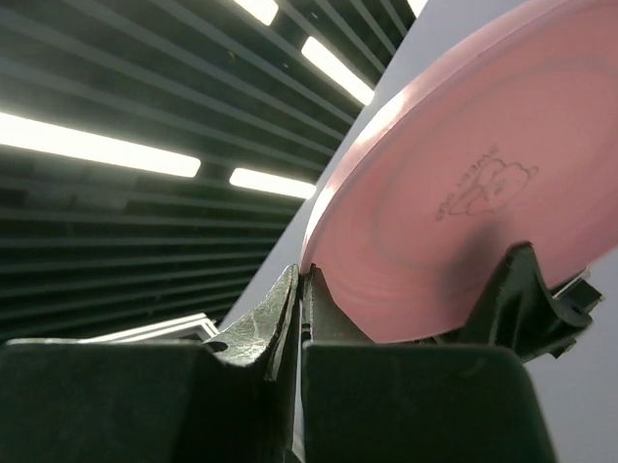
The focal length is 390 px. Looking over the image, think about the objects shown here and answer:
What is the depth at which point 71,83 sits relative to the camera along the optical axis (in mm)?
1659

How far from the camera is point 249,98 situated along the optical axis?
223.2 centimetres

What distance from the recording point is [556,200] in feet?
0.544

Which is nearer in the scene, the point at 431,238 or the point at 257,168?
the point at 431,238

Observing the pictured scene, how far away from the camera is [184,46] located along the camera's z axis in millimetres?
1823

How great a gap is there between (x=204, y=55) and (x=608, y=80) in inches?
81.46

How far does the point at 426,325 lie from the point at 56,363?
19.4cm

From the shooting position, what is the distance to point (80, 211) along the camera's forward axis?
208.5 centimetres

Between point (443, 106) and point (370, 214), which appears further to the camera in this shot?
point (370, 214)

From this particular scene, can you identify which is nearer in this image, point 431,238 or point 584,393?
point 431,238

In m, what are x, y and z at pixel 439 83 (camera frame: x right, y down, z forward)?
(0.033, -0.038, 0.096)

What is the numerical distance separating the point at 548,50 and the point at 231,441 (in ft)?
0.392

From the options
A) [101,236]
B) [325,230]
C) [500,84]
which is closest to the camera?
[500,84]

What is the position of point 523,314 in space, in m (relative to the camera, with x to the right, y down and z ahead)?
(0.120, 0.046, 0.210)

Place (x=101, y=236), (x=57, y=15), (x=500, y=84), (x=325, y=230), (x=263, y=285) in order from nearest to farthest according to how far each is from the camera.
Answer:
(x=500, y=84)
(x=325, y=230)
(x=263, y=285)
(x=57, y=15)
(x=101, y=236)

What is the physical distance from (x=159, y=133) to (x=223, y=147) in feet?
1.363

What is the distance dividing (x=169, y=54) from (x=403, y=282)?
196.1 cm

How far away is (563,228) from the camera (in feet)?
0.594

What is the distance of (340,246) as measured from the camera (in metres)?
0.143

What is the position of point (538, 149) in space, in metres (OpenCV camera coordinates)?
(0.085, -0.030, 0.138)

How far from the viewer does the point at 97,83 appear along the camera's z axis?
172.0 cm

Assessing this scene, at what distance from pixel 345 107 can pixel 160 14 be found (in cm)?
141.5

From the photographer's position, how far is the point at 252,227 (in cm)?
307.8
